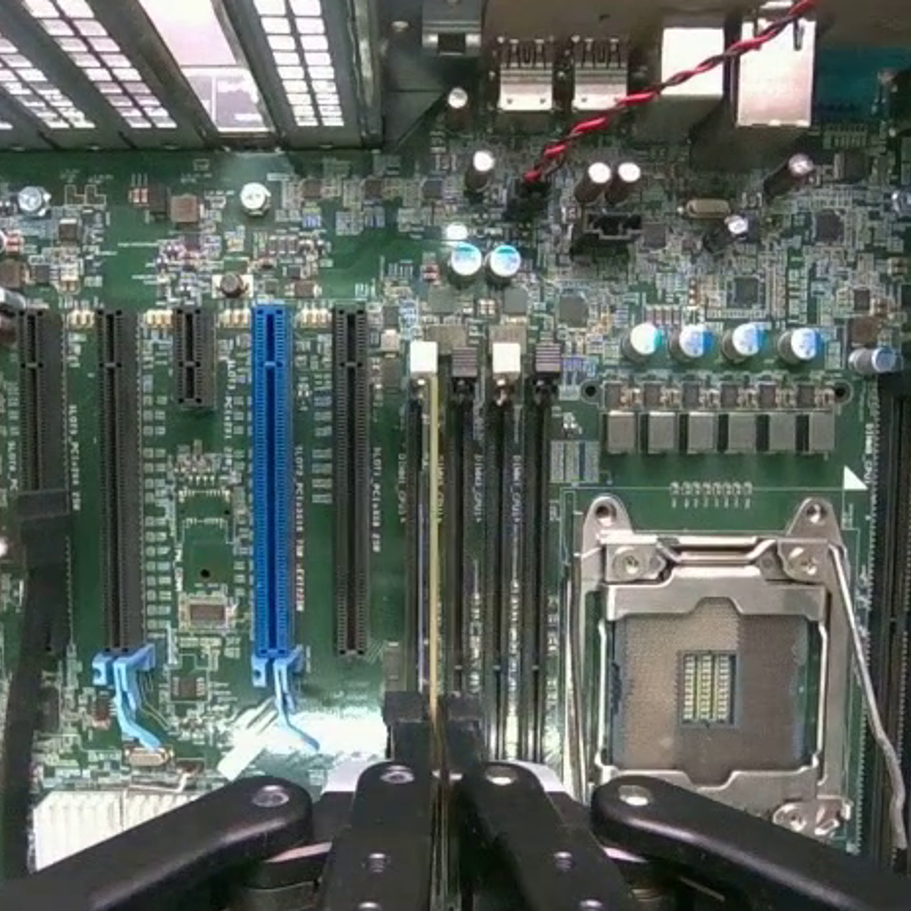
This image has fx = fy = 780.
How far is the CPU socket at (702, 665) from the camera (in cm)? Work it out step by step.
Physical size ~ 7.7 cm
Opposite edges: (570, 663), (848, 669)
Size in the image = sqrt((848 - 570)**2 + (669 - 663)**2) = 278 px
Distance from the camera = focal length * physical size / size in the image = 780 * 7.7 / 278 = 21.6 cm
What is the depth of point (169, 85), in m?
0.167
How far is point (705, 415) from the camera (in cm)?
19.7
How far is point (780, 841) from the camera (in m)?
0.090
